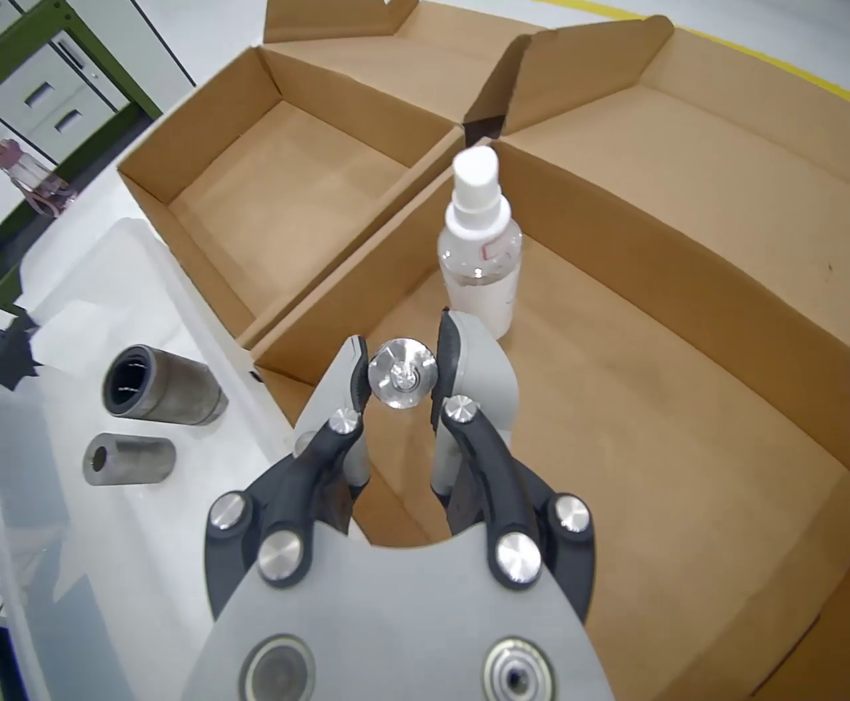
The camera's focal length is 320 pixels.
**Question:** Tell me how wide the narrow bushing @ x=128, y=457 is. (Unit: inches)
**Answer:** 1.5

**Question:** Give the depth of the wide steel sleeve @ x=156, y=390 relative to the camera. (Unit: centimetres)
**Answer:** 20.9

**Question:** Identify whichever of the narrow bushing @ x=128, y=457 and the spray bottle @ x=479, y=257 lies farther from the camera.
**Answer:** narrow bushing

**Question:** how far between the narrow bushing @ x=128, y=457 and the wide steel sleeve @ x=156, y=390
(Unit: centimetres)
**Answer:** 6.9

